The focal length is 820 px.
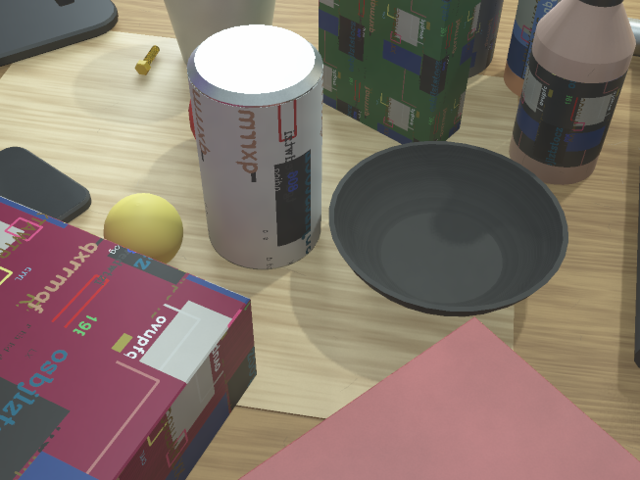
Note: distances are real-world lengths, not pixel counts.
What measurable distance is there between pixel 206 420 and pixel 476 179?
22.1cm

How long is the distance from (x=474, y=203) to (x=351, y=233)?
0.274 ft

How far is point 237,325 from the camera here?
372 mm

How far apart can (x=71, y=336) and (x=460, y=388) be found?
0.171m

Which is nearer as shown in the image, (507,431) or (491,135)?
(507,431)

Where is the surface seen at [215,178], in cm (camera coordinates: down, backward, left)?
(-3.1, -42.4, 5.4)

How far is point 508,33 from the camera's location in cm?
64.2

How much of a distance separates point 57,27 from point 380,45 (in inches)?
10.22

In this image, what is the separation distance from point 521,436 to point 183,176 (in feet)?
0.901

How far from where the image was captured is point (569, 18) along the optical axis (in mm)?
453

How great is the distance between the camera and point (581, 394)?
41.3cm

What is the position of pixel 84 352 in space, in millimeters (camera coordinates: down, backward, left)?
(48, -353, 100)

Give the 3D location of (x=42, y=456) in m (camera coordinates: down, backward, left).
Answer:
(0.083, -0.319, 0.106)

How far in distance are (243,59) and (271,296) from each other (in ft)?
0.431

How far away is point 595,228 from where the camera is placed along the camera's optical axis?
495 mm

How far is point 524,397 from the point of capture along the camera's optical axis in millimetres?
359

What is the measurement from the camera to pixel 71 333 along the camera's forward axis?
14.16 inches

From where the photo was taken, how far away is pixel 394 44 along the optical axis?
498mm

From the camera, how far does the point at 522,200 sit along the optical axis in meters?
0.477
